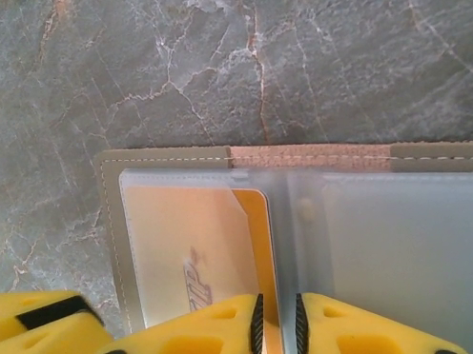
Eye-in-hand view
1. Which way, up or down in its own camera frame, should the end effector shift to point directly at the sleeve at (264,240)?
up
